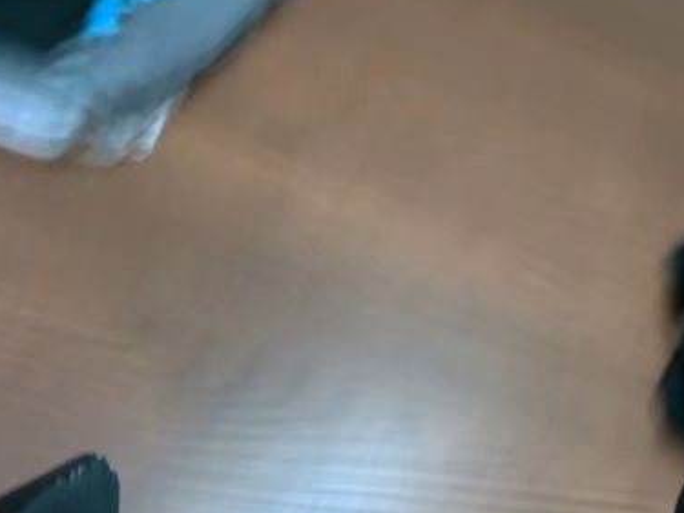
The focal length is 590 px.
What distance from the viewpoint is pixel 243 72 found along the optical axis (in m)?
0.498

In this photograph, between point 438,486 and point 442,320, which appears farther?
point 442,320

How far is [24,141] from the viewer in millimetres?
403

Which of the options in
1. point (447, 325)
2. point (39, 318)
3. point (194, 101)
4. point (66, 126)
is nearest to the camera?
point (39, 318)

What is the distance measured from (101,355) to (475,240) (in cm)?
28.2

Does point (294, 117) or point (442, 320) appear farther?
point (294, 117)

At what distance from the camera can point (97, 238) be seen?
1.269 feet

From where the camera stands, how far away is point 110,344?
0.354 m

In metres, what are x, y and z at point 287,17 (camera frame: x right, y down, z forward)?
(-0.048, -0.215, 0.549)

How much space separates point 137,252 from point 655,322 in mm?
411

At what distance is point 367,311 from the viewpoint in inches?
16.20

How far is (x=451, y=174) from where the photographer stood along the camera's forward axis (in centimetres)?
50.4

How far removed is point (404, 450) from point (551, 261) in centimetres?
21.5

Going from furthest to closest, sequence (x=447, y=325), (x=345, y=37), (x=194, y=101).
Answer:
(x=345, y=37) → (x=194, y=101) → (x=447, y=325)

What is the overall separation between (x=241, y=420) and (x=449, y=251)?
206 mm

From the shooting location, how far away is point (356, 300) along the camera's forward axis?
0.414 m

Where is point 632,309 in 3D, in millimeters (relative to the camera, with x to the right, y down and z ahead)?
(247, 45, 481)

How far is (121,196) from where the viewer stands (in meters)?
0.407

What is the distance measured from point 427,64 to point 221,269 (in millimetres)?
306

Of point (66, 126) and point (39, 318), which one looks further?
point (66, 126)

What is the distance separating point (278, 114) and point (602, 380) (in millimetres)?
329

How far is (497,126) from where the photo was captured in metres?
0.555

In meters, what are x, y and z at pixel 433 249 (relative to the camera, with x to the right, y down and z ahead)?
(0.071, -0.006, 0.456)
